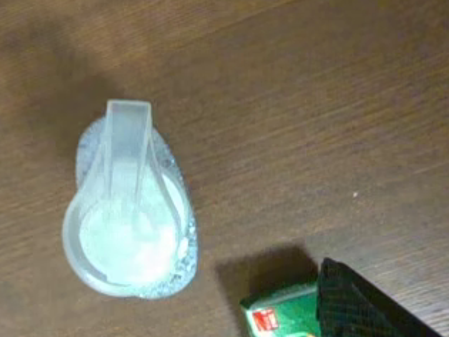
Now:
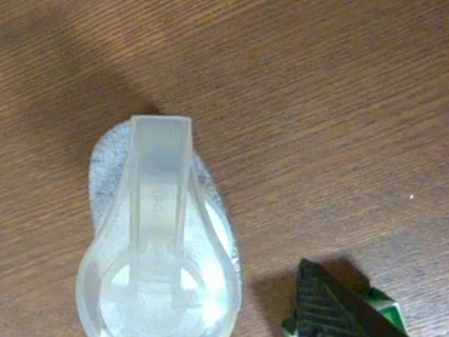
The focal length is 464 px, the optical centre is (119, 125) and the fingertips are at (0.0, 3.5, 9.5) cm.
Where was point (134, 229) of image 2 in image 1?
[107, 187]
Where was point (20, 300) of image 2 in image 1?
[10, 277]
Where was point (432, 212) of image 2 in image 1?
[372, 208]
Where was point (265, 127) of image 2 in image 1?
[232, 131]
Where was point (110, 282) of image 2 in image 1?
[88, 221]
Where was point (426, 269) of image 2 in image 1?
[367, 257]
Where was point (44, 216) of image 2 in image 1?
[36, 202]
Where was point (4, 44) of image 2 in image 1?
[7, 51]
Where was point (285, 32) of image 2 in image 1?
[252, 49]
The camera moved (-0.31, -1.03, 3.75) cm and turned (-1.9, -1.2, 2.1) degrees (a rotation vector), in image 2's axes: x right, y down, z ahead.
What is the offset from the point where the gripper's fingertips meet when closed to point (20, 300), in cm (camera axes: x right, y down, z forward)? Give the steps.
Same point in image 1: (10, 277)
Lens distortion: small
Without the rotation = (10, 277) rotated by (1.9, 1.2, -2.1) degrees = (27, 263)
Disparity in y = 263 - 300 = -37 px
Pixels from centre = 263 - 125 = 138 px
Depth = (focal length * move down - pixels from centre * move ahead) / disparity = (464 * (-1.03) - 138 * 3.75) / (-37) = (-477.92 - 517.5) / (-37) = -995.42 / (-37) = 26.9 cm
Right of the camera = (x - centre x) * depth / focal length = (20 - 119) * 26.9 / 464 = -5.7 cm
Down from the camera = (y - centre y) * depth / focal length = (300 - 125) * 26.9 / 464 = 10.1 cm
From the fingertips = (right, down, depth) - fingertips = (-5.7, 10.1, 26.9) - (0.0, 3.5, 9.5) = (-5.7, 6.6, 17.4) cm
Between the fingers? no
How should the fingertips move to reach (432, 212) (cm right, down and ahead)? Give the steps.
Same point in image 1: (372, 208)
Lens distortion: small
Without the rotation = (372, 208) rotated by (1.9, 1.2, -2.1) degrees = (386, 184)
Disparity in x = 386 - 432 = -46 px
Pixels from centre = 386 - 119 = 267 px
Depth = (focal length * move right - pixels from centre * move ahead) / disparity = (464 * (-0.31) - 267 * 3.75) / (-46) = (-143.84 - 1001.25) / (-46) = -1145.09 / (-46) = 24.9 cm
Right of the camera ≈ 17.0 cm
Down from the camera ≈ 4.7 cm
From the fingertips = (right, down, depth) - fingertips = (17.0, 4.7, 24.9) - (0.0, 3.5, 9.5) = (17.0, 1.2, 15.4) cm
Between the fingers? no
